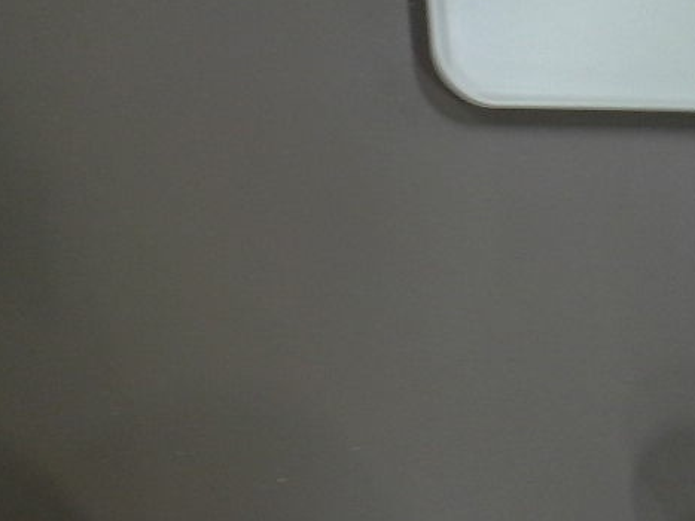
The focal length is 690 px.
What is the distance between the camera and pixel (x=649, y=179)?
A) 42.4cm B) 10.3cm C) 26.4cm D) 16.5cm
Answer: A) 42.4cm
What is the distance between the camera and pixel (x=323, y=112)?
A) 5.0cm B) 19.0cm C) 37.0cm D) 9.8cm
Answer: C) 37.0cm
What is the distance between the camera and pixel (x=142, y=136)?
A) 34.0cm B) 68.6cm
Answer: A) 34.0cm
What is the distance between the camera and pixel (x=85, y=39)?
A) 33.7cm B) 49.1cm
Answer: A) 33.7cm
What is the distance between the camera and pixel (x=210, y=67)?
A) 35.4cm B) 19.9cm
Answer: A) 35.4cm
